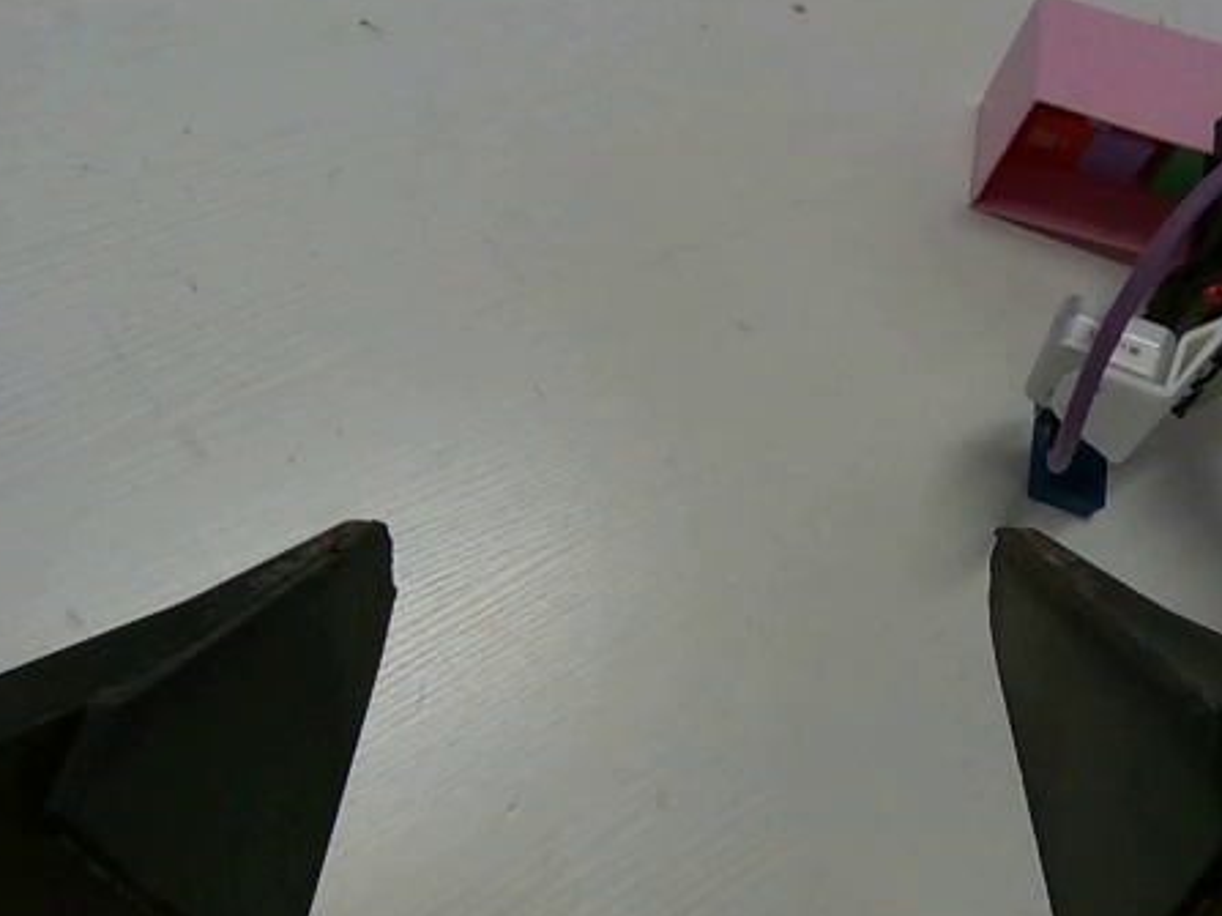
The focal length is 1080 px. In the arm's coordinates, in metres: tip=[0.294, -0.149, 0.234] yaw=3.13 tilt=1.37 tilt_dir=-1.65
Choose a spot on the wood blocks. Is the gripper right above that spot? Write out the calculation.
Wood blocks: pixel (1119, 162)
Spot straight below the gripper: (478, 788)
Gap right in the image ≈ 0.241 m
Gap up in the image ≈ 0.269 m
Image right, in the arm's axes = (cos(yaw), sin(yaw)) = (cos(3.13), sin(3.13)) = (-1.000, 0.012)
Image up, in the arm's axes = (-sin(yaw), cos(yaw)) = (-0.012, -1.000)
Move = gap right · image right + gap up · image up = 0.241 · (-1.000, 0.012) + 0.269 · (-0.012, -1.000) = (-0.244, -0.266) m
Target = tip + move = (0.294, -0.149) + (-0.244, -0.266) = (0.050, -0.415) m
Length of the move = √((-0.244)² + (-0.266)²) = 0.361 m
Lined up (within 0.02 m)? 0.361 ≥ 0.02, so no
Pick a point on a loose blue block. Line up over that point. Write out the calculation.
Loose blue block: pixel (1073, 479)
Spot straight below the gripper: (478, 788)
Gap right in the image ≈ 0.227 m
Gap up in the image ≈ 0.134 m
Image right, in the arm's axes = (cos(yaw), sin(yaw)) = (cos(3.13), sin(3.13)) = (-1.000, 0.012)
Image up, in the arm's axes = (-sin(yaw), cos(yaw)) = (-0.012, -1.000)
Move = gap right · image right + gap up · image up = 0.227 · (-1.000, 0.012) + 0.134 · (-0.012, -1.000) = (-0.229, -0.131) m
Target = tip + move = (0.294, -0.149) + (-0.229, -0.131) = (0.065, -0.280) m
Length of the move = √((-0.229)² + (-0.131)²) = 0.264 m
Lined up to begin with (within 0.02 m)? 0.264 ≥ 0.02, so no
